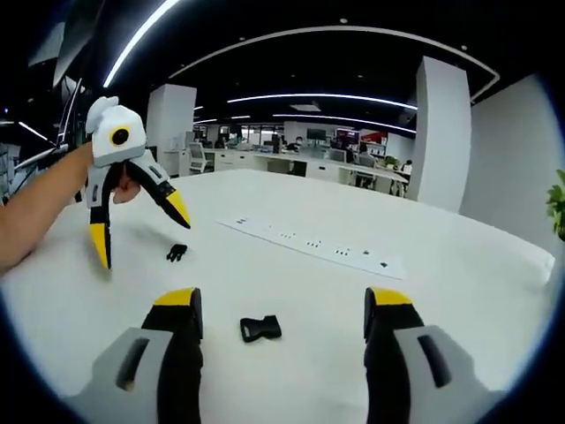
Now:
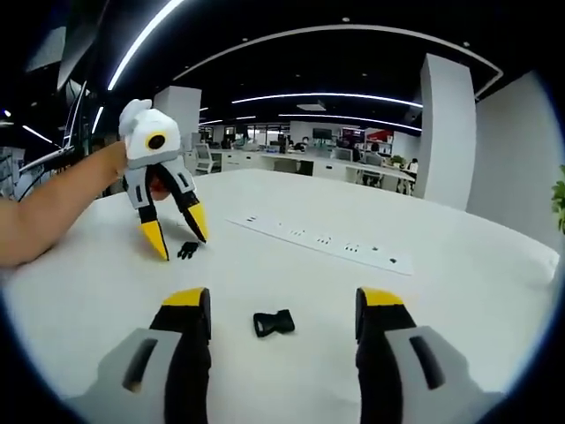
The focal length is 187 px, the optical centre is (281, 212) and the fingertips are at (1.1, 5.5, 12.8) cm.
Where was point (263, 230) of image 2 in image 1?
[253, 233]
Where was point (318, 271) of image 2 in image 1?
[307, 275]
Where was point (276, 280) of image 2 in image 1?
[264, 284]
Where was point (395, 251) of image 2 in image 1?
[387, 254]
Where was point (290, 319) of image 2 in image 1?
[277, 324]
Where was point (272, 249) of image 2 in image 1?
[261, 252]
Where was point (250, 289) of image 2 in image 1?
[237, 293]
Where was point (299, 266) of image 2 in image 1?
[288, 270]
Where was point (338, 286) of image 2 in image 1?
[329, 290]
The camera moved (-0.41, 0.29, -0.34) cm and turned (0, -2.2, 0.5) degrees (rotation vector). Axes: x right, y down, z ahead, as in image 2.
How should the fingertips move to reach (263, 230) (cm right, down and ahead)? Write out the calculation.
In image 1: (253, 233)
Lens distortion: small
With the camera's turn undone = (253, 233) rotated by (0, 2.2, -0.5) degrees = (260, 233)
Disparity in x = 260 − 263 = -3 px, too small to triangulate
Depth ≈ 28.5 cm
Right of the camera ≈ -2.7 cm
Down from the camera ≈ 2.9 cm
Offset = (right, down, depth) − fingertips = (-2.7, 2.9, 28.5) − (1.1, 5.5, 12.8) = (-3.8, -2.6, 15.7) cm
Would closing now pinch that exact spot? no
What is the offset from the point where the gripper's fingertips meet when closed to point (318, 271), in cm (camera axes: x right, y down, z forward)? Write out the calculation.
In image 1: (307, 275)
Lens distortion: small
With the camera's turn undone = (307, 275) rotated by (0, 2.2, -0.5) degrees = (315, 275)
Disparity in y = 275 − 271 = 4 px, too small to triangulate
Depth ≈ 19.6 cm
Right of the camera ≈ 4.1 cm
Down from the camera ≈ 6.6 cm
Offset = (right, down, depth) − fingertips = (4.1, 6.6, 19.6) − (1.1, 5.5, 12.8) = (3.0, 1.1, 6.8) cm
Would closing now pinch that exact spot? no
